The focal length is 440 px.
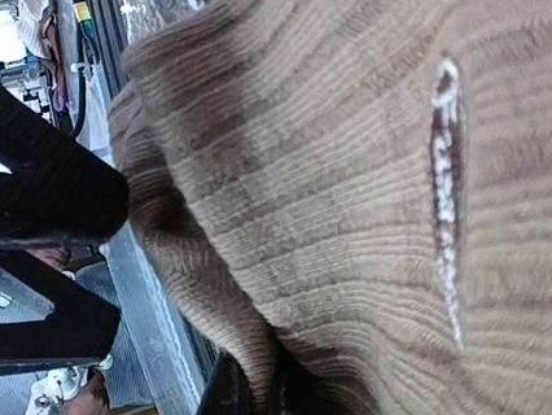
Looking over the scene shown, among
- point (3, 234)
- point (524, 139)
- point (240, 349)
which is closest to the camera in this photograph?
point (524, 139)

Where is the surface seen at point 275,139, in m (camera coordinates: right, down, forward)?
(0.000, -0.013, 0.088)

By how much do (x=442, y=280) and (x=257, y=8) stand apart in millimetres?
60

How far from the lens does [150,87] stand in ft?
0.33

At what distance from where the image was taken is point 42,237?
0.08 m

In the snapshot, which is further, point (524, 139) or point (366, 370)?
point (366, 370)

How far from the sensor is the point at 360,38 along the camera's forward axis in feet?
0.21

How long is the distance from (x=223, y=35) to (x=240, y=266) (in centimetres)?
5.1

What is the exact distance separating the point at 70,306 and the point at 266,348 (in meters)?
0.06

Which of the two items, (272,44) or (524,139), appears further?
(272,44)

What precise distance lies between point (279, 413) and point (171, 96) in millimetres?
73

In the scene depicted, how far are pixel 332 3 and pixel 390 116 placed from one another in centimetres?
2.2

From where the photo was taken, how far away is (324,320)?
0.287 ft

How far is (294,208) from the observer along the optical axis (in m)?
0.09

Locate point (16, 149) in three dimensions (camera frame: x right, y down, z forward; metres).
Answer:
(-0.054, -0.012, 0.082)

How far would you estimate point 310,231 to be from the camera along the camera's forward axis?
8.5 centimetres

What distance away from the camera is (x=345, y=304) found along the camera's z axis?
8.1 cm

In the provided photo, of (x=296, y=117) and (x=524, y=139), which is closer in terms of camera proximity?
(x=524, y=139)

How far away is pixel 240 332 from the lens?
0.316 ft

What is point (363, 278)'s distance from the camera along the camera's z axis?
0.08m

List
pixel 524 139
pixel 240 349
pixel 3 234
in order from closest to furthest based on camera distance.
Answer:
pixel 524 139
pixel 3 234
pixel 240 349

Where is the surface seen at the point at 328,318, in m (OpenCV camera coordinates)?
(0.011, 0.022, 0.086)

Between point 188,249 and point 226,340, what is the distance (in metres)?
0.02
